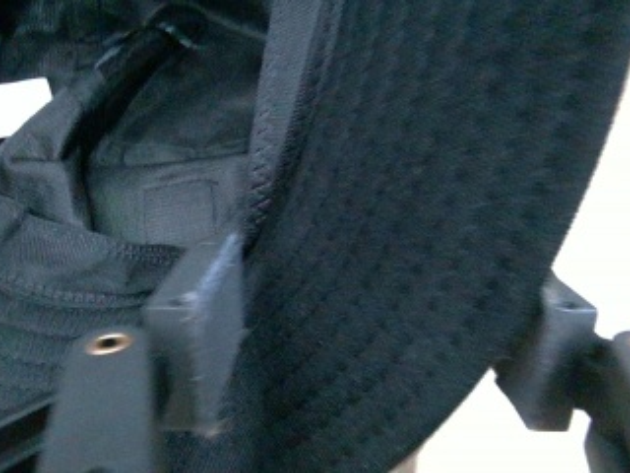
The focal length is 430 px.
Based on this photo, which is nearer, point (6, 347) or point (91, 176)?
point (6, 347)

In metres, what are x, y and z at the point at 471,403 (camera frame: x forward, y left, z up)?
(0.128, -0.047, -0.050)

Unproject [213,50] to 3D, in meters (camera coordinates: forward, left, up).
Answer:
(0.202, 0.048, 0.088)

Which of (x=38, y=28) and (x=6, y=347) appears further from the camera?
(x=38, y=28)

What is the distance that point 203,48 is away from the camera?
20.2 centimetres

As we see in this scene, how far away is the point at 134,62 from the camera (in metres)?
0.19

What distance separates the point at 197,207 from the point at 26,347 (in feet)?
0.25

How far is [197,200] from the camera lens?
6.82 inches

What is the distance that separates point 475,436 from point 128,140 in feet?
0.57

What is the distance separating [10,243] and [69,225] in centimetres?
2.3

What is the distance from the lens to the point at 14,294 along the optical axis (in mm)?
154

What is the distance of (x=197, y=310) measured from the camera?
0.07 meters

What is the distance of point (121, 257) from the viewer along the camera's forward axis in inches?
6.19

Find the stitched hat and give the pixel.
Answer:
(388, 198)

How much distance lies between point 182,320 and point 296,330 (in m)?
0.03

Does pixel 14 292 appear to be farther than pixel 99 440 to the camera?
Yes

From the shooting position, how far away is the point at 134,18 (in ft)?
0.63

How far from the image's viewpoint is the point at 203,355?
69 mm
